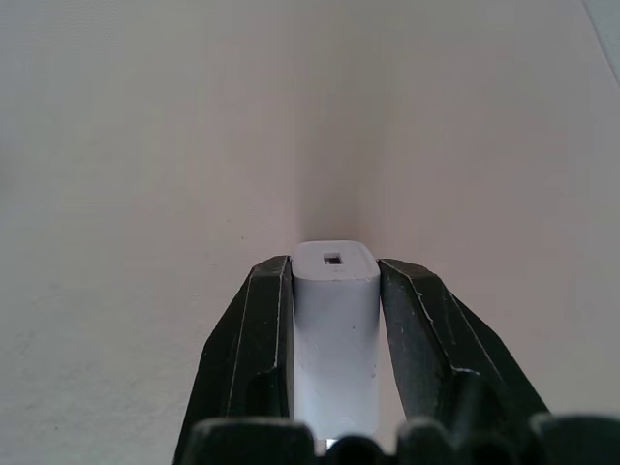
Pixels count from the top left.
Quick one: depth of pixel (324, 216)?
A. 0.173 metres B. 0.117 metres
B
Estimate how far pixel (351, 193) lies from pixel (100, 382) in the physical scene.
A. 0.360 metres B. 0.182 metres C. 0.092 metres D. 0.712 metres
C
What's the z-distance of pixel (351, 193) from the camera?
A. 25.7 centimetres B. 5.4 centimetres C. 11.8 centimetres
C
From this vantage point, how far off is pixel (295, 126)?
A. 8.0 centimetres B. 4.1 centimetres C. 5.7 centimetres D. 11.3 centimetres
D
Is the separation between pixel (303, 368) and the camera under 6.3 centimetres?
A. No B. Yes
A
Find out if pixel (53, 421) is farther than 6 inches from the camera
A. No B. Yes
A
